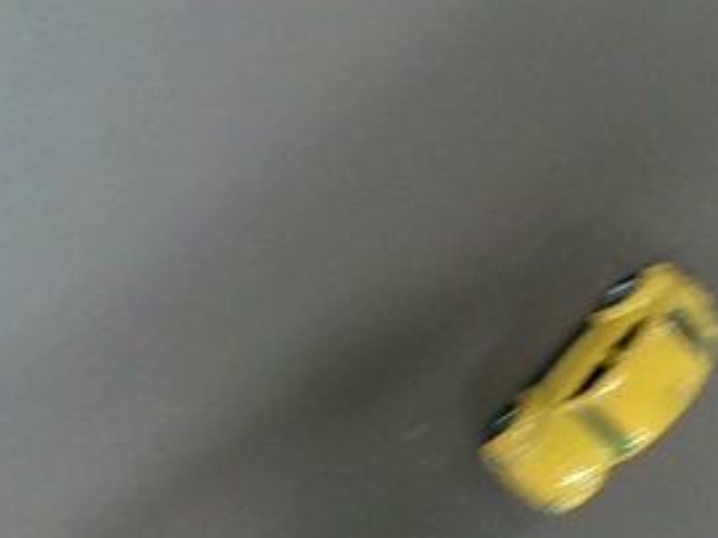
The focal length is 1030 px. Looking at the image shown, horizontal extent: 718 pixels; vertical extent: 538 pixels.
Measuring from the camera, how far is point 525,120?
399 millimetres

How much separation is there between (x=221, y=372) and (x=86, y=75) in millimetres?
112

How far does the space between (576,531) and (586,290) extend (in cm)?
9.7

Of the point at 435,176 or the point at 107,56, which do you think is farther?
the point at 435,176

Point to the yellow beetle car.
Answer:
[605, 388]

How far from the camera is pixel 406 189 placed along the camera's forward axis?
1.260 ft

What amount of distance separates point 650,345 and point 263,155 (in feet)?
0.53

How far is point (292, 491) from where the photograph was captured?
1.248 feet

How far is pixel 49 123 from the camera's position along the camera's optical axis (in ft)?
1.14

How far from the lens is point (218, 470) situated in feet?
1.22

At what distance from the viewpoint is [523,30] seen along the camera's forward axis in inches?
15.57

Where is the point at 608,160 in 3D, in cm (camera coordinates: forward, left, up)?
(41.0, -9.6, 4.1)

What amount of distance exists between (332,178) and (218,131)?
44 millimetres

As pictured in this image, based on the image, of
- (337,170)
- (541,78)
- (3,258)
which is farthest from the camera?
(541,78)

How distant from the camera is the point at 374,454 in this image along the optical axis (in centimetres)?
38.8

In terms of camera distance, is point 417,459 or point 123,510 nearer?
point 123,510

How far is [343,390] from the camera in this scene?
1.253 ft

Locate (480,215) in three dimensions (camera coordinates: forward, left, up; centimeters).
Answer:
(39.4, -4.5, 1.9)
